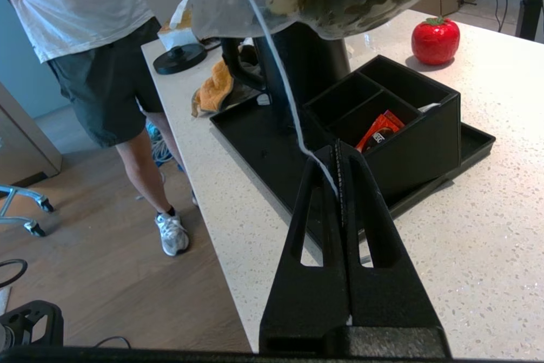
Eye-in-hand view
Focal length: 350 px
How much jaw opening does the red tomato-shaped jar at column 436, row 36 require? Around 7.3 centimeters across.
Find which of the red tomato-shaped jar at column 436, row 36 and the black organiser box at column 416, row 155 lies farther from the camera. It would be the red tomato-shaped jar.
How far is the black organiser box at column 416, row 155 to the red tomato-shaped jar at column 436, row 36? That's roughly 30.5 centimeters.
